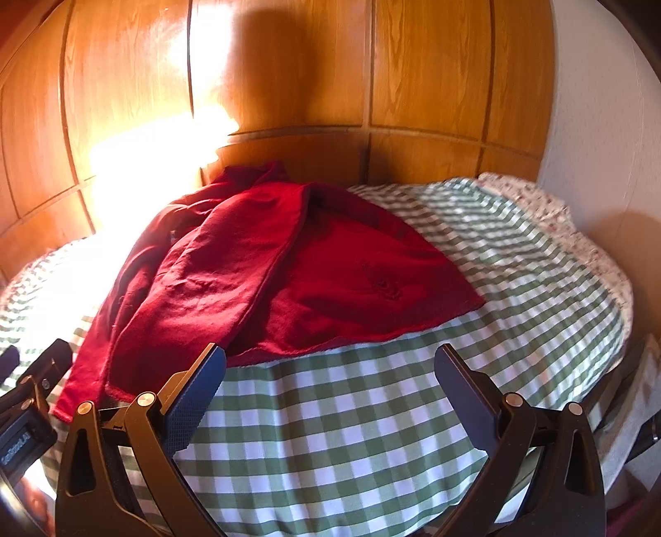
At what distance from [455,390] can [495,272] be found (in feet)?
1.06

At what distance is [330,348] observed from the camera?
22.6 cm

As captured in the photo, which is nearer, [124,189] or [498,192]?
[124,189]

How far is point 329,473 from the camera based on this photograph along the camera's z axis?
14.7 centimetres

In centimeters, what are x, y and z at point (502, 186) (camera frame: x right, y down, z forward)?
(49.9, -26.1, 58.6)

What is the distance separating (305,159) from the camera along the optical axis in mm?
543

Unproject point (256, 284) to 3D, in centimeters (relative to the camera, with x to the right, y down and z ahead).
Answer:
(-7.4, 0.8, 24.5)

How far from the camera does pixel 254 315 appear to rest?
0.23 meters

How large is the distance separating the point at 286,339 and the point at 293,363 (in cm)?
2.3

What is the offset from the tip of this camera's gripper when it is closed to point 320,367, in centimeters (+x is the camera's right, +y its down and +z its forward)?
(-1.1, 4.4, 8.9)

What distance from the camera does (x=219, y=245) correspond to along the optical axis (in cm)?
28.8

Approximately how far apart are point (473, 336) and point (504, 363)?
0.05 metres

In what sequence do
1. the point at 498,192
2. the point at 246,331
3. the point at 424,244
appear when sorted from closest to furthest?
the point at 246,331 < the point at 424,244 < the point at 498,192

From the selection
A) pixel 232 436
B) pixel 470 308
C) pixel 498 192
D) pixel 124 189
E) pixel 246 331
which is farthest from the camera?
pixel 498 192

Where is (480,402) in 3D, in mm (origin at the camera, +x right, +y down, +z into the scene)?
(49, 41, 65)

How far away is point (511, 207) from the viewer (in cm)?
49.8

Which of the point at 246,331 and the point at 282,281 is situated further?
the point at 282,281

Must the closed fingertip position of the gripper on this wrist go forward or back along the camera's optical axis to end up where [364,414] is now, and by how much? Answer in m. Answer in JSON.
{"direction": "forward", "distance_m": 0.056}

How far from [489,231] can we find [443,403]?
38.8 cm

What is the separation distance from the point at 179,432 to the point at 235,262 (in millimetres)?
232

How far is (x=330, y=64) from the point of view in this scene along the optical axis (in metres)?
0.41

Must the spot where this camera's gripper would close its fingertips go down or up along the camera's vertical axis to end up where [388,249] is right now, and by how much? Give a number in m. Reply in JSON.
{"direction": "up", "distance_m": 0.071}

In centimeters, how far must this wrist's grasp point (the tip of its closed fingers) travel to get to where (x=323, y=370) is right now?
9.9

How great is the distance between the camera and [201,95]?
38.6 cm

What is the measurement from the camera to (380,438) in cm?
16.9

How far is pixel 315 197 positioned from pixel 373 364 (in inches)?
11.55

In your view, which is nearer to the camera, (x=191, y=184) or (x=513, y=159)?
(x=191, y=184)
